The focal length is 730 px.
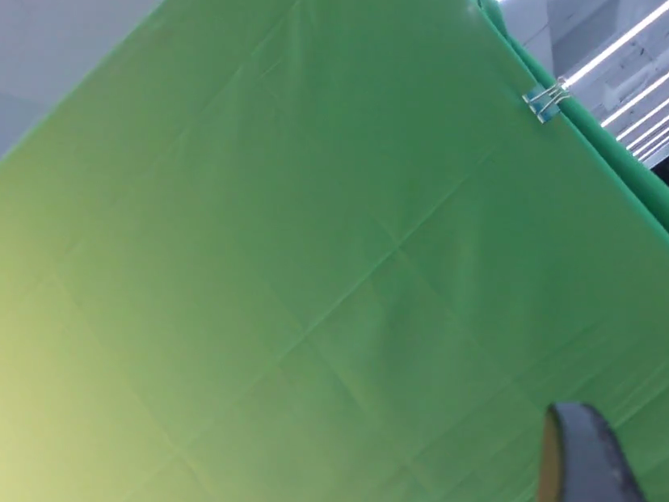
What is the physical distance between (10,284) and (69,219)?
0.098 m

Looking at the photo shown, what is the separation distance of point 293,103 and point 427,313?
0.237 m

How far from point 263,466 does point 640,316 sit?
1.275ft

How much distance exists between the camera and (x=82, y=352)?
78.2 cm

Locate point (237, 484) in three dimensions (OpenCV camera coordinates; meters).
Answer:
(-0.097, 0.235, 0.745)

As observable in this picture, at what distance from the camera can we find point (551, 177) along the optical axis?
2.130 ft

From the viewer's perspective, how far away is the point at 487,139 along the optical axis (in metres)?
0.663

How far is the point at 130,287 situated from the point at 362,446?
284 mm

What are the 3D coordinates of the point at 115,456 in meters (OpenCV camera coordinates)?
(-0.224, 0.212, 0.775)

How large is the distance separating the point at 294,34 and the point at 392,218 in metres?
0.198

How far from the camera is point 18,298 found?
2.622ft

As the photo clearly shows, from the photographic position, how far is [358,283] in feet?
2.305

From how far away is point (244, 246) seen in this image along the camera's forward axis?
73.0cm

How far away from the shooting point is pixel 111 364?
77.4cm

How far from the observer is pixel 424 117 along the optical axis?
67.6cm

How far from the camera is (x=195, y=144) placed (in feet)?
2.421

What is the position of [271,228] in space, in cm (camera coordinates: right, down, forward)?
(-6.1, -2.2, 72.2)

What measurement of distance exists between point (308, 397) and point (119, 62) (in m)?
0.380
